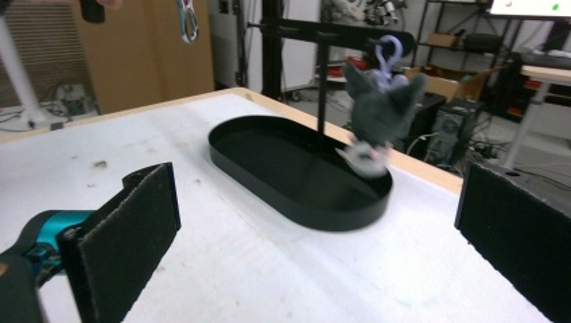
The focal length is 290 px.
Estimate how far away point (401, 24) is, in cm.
304.2
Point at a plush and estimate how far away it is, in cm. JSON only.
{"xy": [383, 104], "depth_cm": 31.2}
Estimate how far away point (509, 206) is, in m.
0.067
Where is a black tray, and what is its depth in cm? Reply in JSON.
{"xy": [282, 159], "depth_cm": 45.2}
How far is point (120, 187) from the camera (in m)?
0.381
